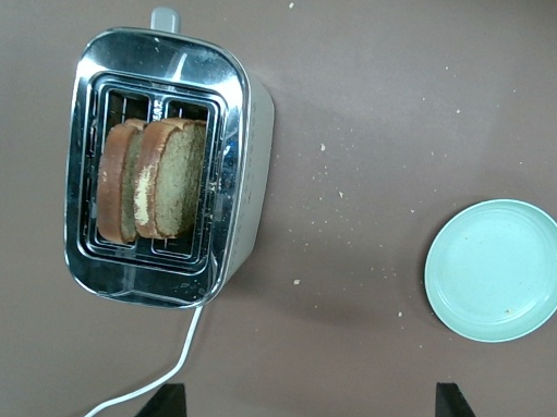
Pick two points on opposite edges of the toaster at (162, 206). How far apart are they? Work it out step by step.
Real size ≈ 24.2 cm
Edge pixels: (152, 305), (180, 35)
Size in the image = √((180 − 152)² + (305 − 35)²) = 271 px
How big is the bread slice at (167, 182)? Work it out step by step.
Real size ≈ 10.1 cm
Edge pixels: (160, 238), (175, 119)
Size in the image = √((175 − 160)² + (238 − 119)²) = 120 px
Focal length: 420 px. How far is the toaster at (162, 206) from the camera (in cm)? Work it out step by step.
Depth = focal length × real size / size in the image = 420 × 24.2 / 271 = 37.5 cm
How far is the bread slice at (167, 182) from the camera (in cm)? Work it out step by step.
Depth = focal length × real size / size in the image = 420 × 10.1 / 120 = 35.4 cm
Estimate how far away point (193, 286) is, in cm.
39.4
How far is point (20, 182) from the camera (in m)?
0.550
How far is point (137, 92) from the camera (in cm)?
36.1
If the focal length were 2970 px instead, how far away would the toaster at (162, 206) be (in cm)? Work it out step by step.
Depth = focal length × real size / size in the image = 2970 × 24.2 / 271 = 265.2 cm
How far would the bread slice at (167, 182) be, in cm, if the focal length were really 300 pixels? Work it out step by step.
Depth = focal length × real size / size in the image = 300 × 10.1 / 120 = 25.2 cm
